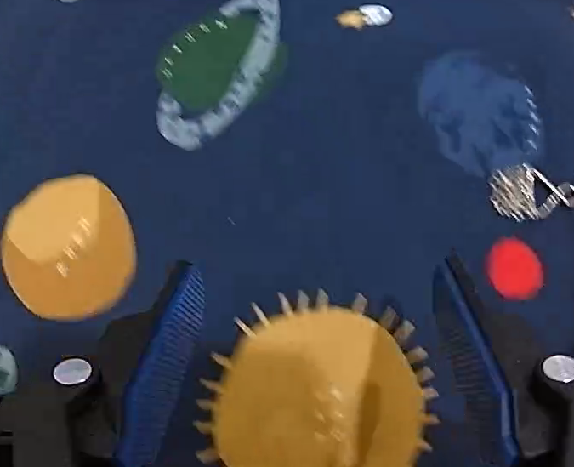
What's the distance from my viewpoint to the spot at pixel [166, 352] in cm? 9.7
What depth would a depth sensor at the camera report for the spot at pixel [219, 45] in cm? 18.6
How far off is the spot at pixel [127, 279] from whoever took this picture in cm? 15.7
So how far away from us is the spot at pixel [451, 31] in this picture in cm? 19.3
Distance of the spot at pixel [307, 221] from the lens in cm? 16.6
Along the viewing direction, how far away is the spot at pixel [9, 434] in cm? 7.4
Work out how far the spot at pixel [245, 277] is from the camera's viewpoint. Use cm. 15.9
